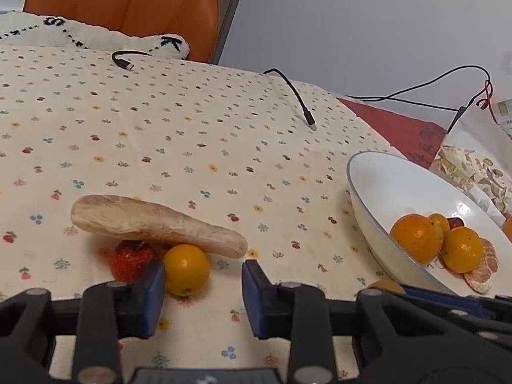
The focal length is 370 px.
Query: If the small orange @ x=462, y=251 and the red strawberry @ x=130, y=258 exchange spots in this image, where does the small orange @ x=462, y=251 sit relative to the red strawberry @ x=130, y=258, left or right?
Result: Left.
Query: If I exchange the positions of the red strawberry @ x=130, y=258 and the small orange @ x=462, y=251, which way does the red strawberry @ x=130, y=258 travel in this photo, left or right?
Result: Right.
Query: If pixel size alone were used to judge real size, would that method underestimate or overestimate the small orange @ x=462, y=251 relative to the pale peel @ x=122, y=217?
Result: Underestimate.
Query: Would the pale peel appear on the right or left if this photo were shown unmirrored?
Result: Left.
